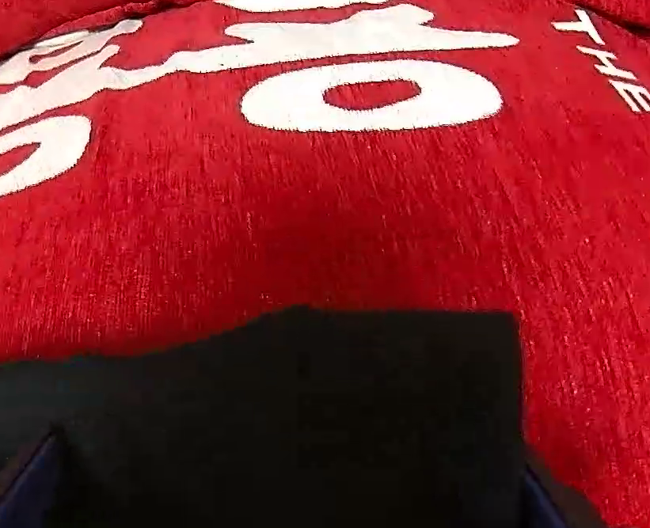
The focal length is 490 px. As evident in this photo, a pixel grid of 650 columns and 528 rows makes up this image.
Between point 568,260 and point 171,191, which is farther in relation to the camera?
point 171,191

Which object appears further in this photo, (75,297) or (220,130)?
(220,130)

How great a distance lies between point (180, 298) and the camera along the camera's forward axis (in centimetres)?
16.3

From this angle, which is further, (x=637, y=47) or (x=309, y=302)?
(x=637, y=47)

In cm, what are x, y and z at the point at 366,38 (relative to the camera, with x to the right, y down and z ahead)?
(2.5, -12.5, 25.0)

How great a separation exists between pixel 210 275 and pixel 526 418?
0.375ft

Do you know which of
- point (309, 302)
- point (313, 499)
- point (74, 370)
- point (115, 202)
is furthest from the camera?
point (115, 202)

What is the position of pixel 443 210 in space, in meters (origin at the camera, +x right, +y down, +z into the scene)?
(0.044, -0.020, 0.177)

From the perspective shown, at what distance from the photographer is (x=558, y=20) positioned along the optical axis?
0.263m

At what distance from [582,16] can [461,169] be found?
19.3 cm

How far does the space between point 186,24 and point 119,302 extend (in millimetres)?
206

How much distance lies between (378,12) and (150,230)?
0.637 ft

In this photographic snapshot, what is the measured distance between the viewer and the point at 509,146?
19.5 cm

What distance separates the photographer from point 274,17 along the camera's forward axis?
272 millimetres

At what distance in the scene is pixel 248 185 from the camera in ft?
0.620

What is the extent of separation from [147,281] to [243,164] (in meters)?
0.063

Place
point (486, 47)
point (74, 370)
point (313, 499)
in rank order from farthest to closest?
point (486, 47) → point (74, 370) → point (313, 499)

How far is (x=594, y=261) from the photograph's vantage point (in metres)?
0.162

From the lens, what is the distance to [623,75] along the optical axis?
0.237m

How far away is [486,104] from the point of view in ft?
0.695

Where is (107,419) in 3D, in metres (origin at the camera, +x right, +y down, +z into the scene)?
(-0.060, 0.043, 0.121)

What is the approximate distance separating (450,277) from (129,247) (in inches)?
4.67

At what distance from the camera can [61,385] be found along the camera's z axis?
12.6 centimetres
